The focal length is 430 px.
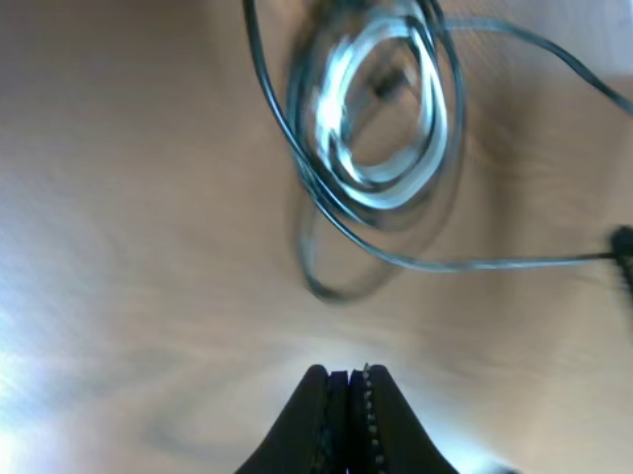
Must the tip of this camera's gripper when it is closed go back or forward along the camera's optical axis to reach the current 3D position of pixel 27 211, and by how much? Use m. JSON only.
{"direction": "forward", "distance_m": 0.071}

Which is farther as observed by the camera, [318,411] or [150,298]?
[150,298]

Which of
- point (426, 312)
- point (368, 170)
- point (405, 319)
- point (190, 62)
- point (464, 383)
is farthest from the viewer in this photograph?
point (464, 383)

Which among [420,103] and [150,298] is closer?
[150,298]

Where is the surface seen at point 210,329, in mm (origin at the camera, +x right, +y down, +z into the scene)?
(-58, 51, 241)

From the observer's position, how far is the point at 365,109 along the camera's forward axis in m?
0.28

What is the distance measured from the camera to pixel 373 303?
0.35m

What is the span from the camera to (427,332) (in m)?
0.43

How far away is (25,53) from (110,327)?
115mm

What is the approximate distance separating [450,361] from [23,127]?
0.47 metres

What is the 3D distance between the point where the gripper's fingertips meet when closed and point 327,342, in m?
0.23

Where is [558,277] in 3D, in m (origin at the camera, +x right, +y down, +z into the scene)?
(0.444, 0.074, 0.752)

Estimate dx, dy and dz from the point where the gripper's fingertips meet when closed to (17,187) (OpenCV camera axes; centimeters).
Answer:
(-11.4, -5.2, 6.7)

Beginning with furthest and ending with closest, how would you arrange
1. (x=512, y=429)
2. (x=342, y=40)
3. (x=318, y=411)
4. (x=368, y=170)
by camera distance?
(x=512, y=429) > (x=368, y=170) > (x=342, y=40) > (x=318, y=411)

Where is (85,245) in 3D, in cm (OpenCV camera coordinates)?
(-9.5, 0.4, 18.4)

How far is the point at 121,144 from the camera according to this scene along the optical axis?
0.18 meters

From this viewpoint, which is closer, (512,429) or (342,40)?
(342,40)

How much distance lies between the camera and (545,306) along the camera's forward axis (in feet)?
2.43

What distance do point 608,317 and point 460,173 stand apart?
0.60 meters

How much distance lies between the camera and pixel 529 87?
0.44 m

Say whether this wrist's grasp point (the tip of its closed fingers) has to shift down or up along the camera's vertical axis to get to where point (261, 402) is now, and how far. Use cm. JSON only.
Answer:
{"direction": "down", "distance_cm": 7.6}

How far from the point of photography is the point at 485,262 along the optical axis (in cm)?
48.9

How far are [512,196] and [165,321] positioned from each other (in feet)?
1.37

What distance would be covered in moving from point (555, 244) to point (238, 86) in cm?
64.1

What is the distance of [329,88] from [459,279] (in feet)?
0.93

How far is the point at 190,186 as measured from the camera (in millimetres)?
208

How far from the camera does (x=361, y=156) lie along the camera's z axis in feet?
0.94
